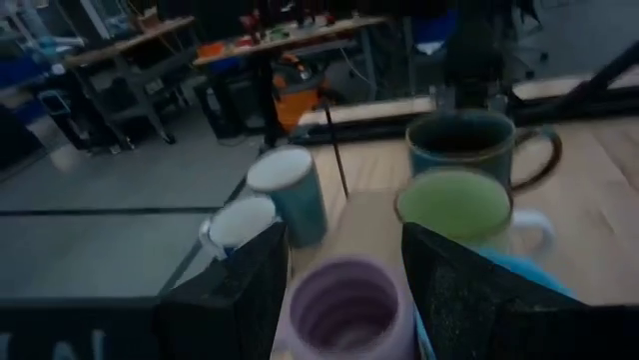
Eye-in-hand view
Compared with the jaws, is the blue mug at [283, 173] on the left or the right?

Left.

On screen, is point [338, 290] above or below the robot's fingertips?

Below.

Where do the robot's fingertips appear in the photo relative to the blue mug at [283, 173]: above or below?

Below.

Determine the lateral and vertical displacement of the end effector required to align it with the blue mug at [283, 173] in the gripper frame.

61 mm to the left; 75 mm down.

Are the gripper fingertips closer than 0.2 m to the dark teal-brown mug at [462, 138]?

No.

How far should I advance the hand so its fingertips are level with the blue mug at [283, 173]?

298 mm.

